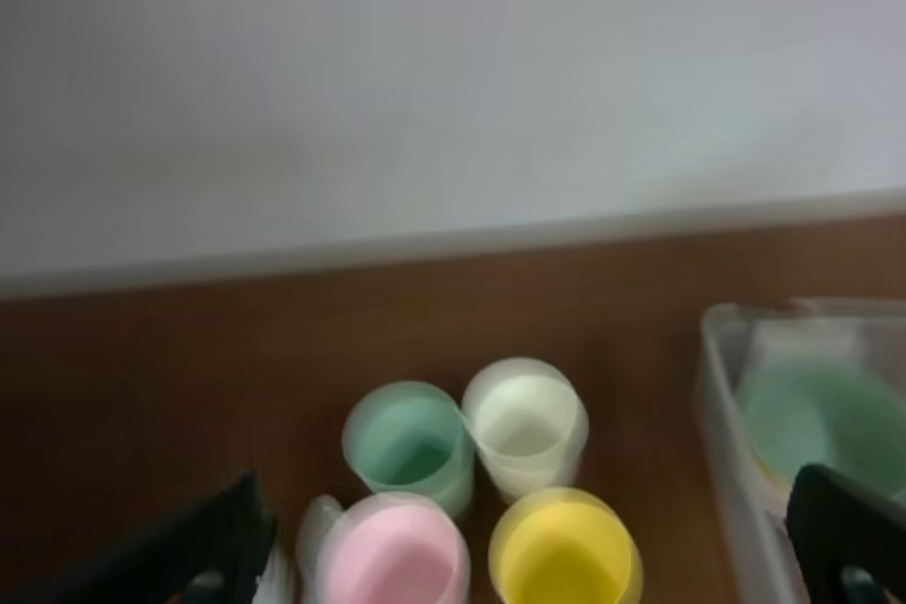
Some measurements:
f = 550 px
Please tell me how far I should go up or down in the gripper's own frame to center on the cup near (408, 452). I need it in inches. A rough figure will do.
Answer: Down 8 inches
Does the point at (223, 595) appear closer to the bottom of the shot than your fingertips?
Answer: Yes
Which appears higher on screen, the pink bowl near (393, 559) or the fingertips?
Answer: The fingertips
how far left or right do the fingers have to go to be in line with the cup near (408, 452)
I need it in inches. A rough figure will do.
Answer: Left 4 inches
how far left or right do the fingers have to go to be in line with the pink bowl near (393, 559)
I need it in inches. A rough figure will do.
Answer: Left 3 inches
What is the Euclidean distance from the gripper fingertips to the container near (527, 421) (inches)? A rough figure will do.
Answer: 12 inches
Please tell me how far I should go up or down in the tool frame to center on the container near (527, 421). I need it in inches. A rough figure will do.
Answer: Down 7 inches
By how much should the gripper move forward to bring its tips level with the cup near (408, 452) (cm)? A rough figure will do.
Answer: 25 centimetres
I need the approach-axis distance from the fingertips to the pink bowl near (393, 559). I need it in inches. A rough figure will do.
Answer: 6 inches
